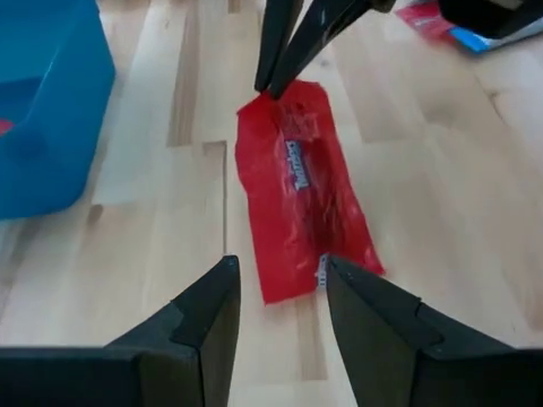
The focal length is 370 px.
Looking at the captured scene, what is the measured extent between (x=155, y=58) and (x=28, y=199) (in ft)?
0.577

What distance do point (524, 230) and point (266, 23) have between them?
161 millimetres

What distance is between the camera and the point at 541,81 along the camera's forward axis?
0.254 m

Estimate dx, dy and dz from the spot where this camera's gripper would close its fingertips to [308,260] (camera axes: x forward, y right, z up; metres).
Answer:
(0.058, 0.013, -0.006)

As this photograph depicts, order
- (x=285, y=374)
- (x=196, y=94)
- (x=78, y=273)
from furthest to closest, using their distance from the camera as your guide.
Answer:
(x=196, y=94)
(x=78, y=273)
(x=285, y=374)

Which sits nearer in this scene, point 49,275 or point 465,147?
point 49,275

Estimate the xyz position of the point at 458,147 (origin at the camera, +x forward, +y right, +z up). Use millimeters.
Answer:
(225, 112, 33)

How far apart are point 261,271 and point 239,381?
4.8 cm

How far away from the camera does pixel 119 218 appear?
0.710ft

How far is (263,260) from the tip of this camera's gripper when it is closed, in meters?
0.063

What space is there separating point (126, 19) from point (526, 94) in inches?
14.41

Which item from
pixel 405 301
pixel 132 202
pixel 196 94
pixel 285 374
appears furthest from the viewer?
pixel 196 94

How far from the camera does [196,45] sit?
0.330m

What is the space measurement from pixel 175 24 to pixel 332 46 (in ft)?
0.529

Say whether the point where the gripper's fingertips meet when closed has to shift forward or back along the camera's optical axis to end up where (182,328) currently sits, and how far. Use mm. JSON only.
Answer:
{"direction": "back", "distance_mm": 47}

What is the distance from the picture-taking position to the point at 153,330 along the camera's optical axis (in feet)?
0.202

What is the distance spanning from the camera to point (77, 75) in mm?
235

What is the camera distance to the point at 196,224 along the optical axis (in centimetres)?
20.8

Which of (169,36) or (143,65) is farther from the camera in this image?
(169,36)

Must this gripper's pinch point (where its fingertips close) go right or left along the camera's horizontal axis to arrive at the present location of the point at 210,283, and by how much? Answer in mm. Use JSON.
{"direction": "left", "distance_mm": 18}

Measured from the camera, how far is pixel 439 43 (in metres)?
0.293

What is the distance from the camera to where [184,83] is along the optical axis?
0.296m

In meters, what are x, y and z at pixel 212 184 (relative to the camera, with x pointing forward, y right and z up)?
(0.226, -0.037, 0.011)

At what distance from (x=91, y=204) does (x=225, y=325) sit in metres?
0.184

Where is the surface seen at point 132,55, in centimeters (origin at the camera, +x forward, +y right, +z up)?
(33.1, -12.8, 13.6)

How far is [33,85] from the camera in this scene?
1.038 ft
